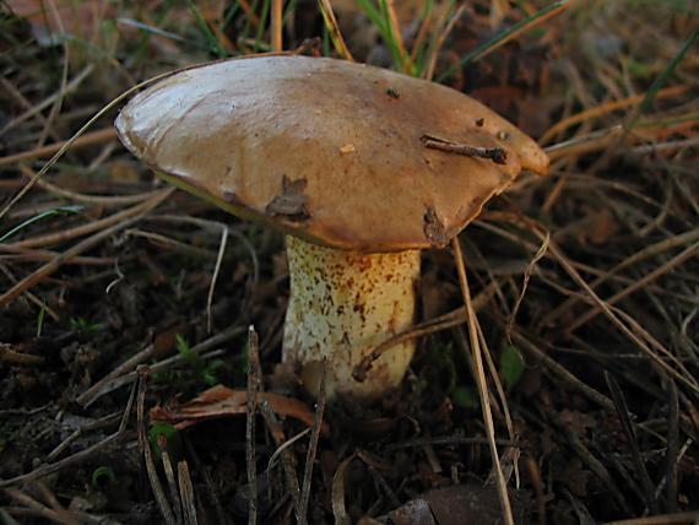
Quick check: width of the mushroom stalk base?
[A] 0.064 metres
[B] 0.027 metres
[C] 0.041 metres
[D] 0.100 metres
[B] 0.027 metres
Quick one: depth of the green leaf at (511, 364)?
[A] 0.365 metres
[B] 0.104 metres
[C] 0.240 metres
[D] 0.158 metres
[D] 0.158 metres
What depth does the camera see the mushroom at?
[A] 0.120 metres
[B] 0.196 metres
[A] 0.120 metres
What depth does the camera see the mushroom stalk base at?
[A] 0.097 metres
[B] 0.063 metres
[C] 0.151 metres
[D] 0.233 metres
[C] 0.151 metres
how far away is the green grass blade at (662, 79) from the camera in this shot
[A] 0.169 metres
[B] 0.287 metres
[A] 0.169 metres
